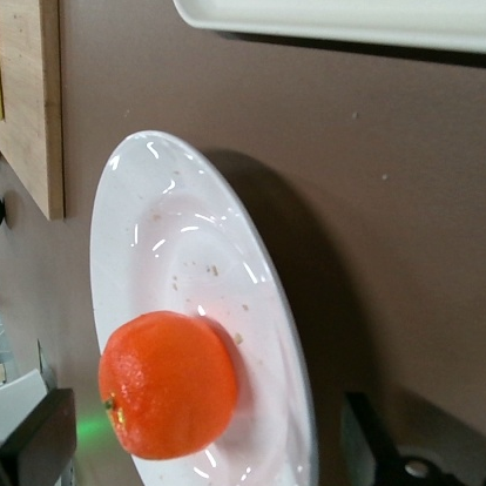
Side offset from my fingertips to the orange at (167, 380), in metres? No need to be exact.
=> 0.02 metres to the left
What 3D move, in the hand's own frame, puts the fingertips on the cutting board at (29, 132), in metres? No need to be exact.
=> 0.22 metres to the left, 0.14 metres up, 0.36 metres forward
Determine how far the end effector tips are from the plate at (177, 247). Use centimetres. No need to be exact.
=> about 11 centimetres
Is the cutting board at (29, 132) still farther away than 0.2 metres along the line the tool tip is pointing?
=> yes
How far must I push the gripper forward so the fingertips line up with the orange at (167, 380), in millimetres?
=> about 37 millimetres
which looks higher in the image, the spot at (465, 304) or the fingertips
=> the spot at (465, 304)
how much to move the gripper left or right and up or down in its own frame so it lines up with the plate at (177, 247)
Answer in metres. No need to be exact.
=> 0.02 metres to the left, 0.04 metres up
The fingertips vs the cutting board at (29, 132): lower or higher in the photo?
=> lower
